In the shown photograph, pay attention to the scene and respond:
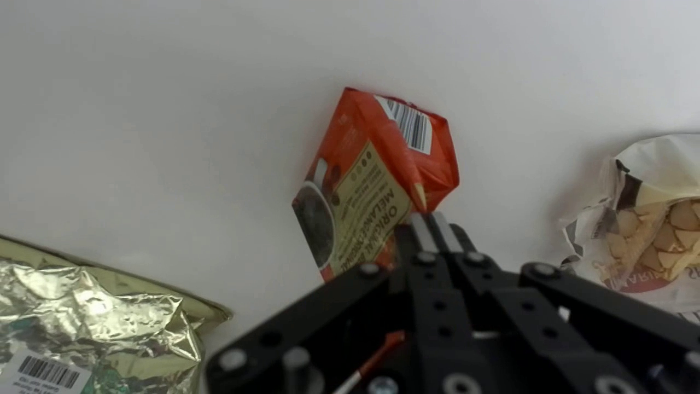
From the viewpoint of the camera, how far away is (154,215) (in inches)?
13.24

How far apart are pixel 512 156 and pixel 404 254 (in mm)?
171

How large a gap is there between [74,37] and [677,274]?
0.42 metres

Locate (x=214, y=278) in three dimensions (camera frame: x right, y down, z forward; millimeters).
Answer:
(-133, 78, 392)

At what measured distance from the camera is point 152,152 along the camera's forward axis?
0.29 metres

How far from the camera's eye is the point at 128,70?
248 millimetres

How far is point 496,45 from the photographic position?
229mm

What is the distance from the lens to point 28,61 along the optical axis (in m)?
0.25

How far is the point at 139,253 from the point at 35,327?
0.10 meters

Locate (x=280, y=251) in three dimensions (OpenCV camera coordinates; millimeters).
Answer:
(-62, 48, 359)

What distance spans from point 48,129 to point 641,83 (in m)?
0.39

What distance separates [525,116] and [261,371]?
0.772ft

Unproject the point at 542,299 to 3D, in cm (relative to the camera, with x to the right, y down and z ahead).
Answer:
(4.9, 2.6, 10.1)

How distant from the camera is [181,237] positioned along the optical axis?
35.4cm

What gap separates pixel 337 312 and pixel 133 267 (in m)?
0.36

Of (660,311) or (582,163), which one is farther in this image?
(582,163)

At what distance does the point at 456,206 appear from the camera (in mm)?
312

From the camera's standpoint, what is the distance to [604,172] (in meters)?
0.26

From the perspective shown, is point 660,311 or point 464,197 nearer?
point 660,311

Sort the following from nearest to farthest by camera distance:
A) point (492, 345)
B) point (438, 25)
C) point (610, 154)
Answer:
point (492, 345) < point (438, 25) < point (610, 154)

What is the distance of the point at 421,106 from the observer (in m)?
0.26

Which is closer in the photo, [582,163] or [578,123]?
[578,123]

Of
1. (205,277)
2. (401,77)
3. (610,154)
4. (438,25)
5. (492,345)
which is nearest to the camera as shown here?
(492,345)
